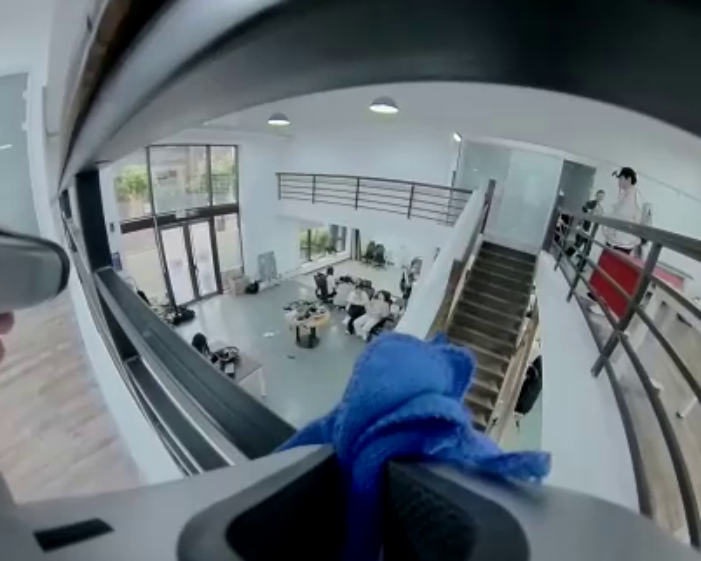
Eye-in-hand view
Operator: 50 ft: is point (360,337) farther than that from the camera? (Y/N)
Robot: N.
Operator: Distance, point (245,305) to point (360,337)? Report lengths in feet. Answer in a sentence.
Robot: It's about 11.8 ft.
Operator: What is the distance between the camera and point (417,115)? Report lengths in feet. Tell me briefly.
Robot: Depth: 17.6 ft.
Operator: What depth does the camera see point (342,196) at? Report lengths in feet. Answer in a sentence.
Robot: Point (342,196) sits about 23.8 ft away.
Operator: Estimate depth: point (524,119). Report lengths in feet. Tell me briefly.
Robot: 14.0 ft, roughly.
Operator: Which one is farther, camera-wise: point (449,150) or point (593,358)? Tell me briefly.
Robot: Point (449,150), I'd say.
